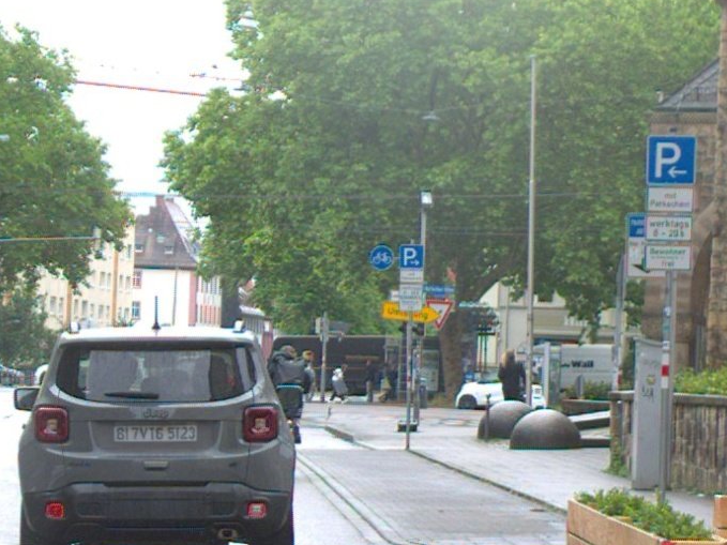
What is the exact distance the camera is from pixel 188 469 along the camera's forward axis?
74.5 feet

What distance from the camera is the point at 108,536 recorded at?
2281cm

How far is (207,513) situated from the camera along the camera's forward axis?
74.6ft

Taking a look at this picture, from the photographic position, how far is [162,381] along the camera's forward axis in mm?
22857

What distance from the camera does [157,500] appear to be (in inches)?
893
